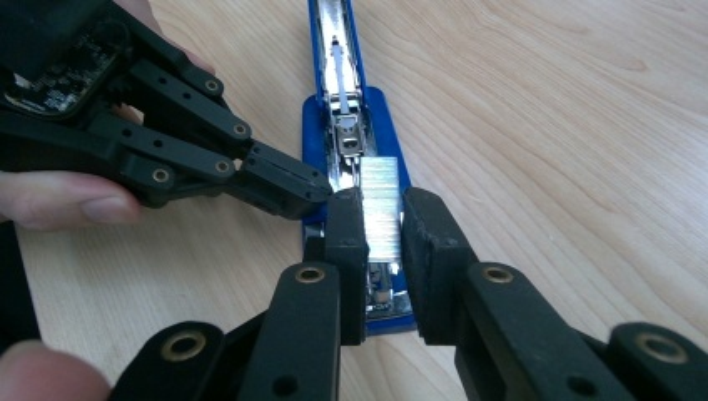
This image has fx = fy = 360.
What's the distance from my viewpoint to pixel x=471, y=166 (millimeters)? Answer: About 194 millimeters.
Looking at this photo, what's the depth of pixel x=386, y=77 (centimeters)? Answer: Approximately 22.7 centimeters.
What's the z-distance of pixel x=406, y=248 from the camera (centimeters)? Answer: Approximately 9.0 centimeters.
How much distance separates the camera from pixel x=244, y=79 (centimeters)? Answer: It's 23.6 centimeters away.
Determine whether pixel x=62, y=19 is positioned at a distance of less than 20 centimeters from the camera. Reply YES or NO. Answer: YES
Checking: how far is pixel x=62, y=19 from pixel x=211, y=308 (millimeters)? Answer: ~123 millimeters
